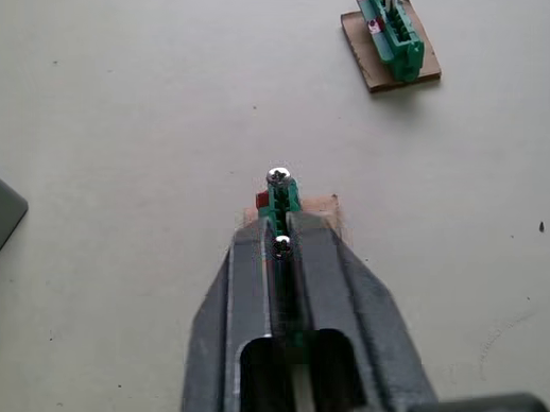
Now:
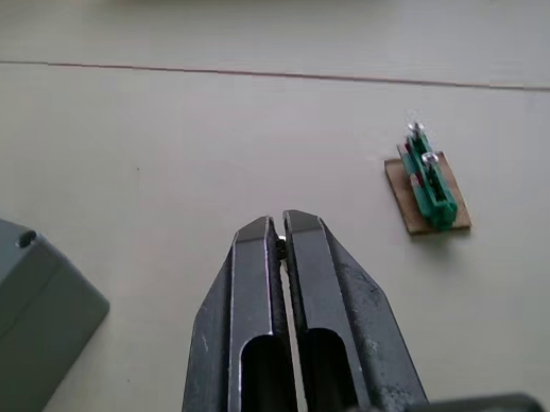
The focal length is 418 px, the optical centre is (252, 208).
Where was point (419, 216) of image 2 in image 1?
[381, 68]
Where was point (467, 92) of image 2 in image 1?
out of view
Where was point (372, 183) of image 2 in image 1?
[326, 42]
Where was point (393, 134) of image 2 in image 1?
out of view
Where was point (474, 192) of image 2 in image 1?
[446, 41]
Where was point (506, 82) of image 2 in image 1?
out of view
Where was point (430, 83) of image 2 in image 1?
out of view
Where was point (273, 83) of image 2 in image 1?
out of view
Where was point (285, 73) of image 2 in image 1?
out of view
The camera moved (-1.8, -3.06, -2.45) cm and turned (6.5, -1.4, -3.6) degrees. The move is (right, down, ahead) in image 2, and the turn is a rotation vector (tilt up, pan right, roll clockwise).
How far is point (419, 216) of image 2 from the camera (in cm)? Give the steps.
Match in image 1: (381, 68)
Lens distortion: small
Without the rotation = (381, 68) rotated by (-6.5, 1.4, 3.6) degrees = (395, 126)
Parallax in y = 126 - 216 = -90 px
Pixels from centre = 126 - 208 = -82 px
Depth = (focal length × move down - pixels from centre × move ahead) / parallax = (418 × (-3.06) - (-82) × (-2.45)) / (-90) = (-1279.08 - 200.9) / (-90) = -1479.98 / (-90) = 16.4 cm
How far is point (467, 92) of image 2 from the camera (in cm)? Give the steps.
Match in image 1: out of view, so can't triangulate
Depth ≈ 21.0 cm
